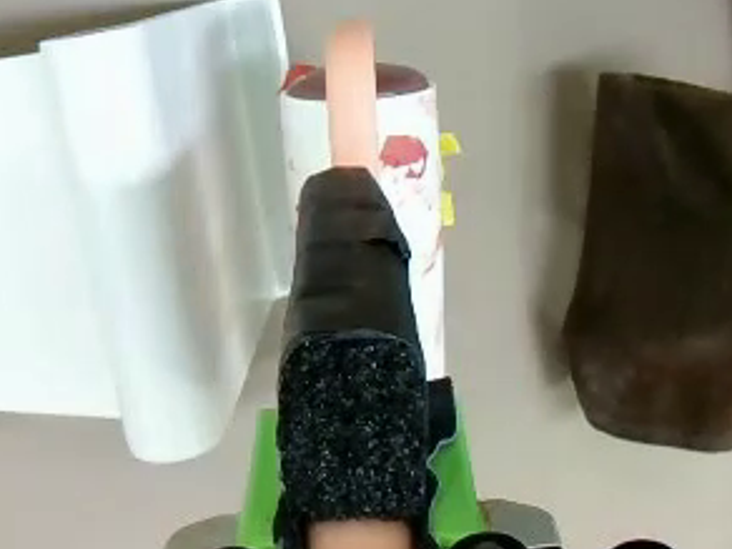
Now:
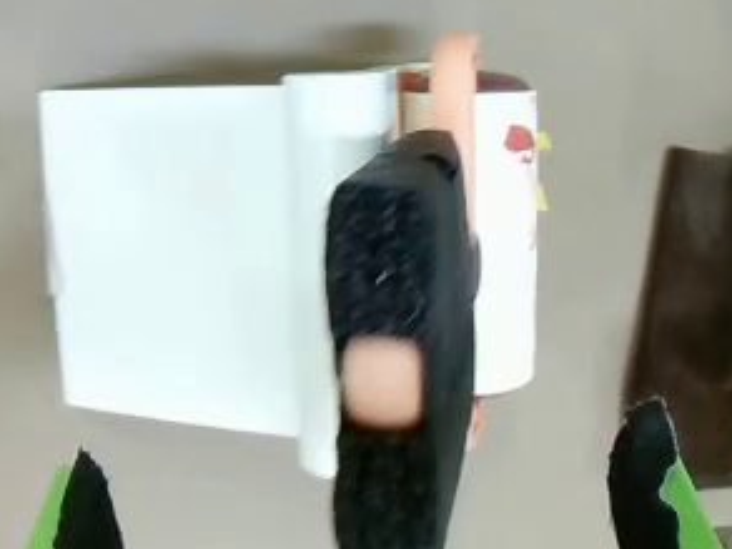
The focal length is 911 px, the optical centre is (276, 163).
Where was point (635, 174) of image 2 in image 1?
[511, 79]
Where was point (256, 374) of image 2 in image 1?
[78, 356]
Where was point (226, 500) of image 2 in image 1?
[104, 475]
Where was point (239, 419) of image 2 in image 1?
[71, 403]
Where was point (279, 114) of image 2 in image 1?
[49, 82]
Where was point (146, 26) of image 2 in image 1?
out of view
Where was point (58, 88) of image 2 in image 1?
out of view
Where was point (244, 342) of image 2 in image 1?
[59, 323]
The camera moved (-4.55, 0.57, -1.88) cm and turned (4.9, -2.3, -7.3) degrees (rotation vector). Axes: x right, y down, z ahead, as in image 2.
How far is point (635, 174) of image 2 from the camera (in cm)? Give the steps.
In image 1: (511, 79)
Lens distortion: too large to triangulate
Depth ≈ 38.1 cm
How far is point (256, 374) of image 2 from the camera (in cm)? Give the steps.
In image 1: (78, 356)
Lens distortion: small
Corrected for the turn = (78, 356) rotated by (-4.9, 2.3, 7.3) degrees = (84, 412)
Parallax in x = 84 − 256 = -172 px
Pixels from centre = 84 − 276 = -192 px
Depth = (focal length × move right − pixels from centre × move ahead) ÷ parallax = (911 × (-4.55) − (-192) × (-1.88)) ÷ (-172) = (-4145.05 − 360.96) ÷ (-172) = -4506.01 ÷ (-172) = 26.2 cm
